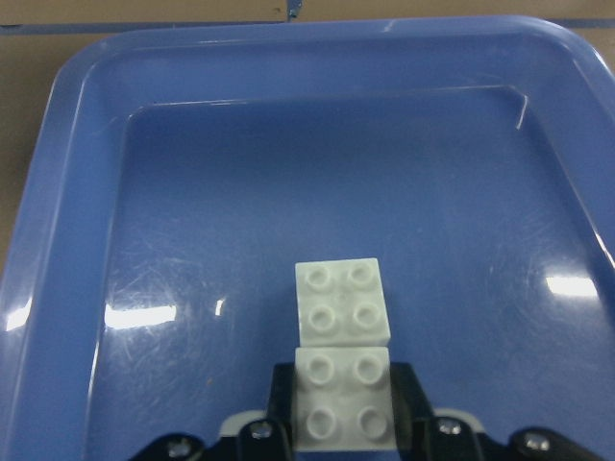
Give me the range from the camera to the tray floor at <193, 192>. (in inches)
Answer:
approx. 8.3in
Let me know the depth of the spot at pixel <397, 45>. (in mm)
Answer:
approx. 230mm
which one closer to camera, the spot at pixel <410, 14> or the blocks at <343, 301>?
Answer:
the blocks at <343, 301>
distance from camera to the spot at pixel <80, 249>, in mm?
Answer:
approx. 180mm
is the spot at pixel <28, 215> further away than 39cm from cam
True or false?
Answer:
false
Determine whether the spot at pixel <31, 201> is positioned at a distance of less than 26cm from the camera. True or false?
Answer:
true
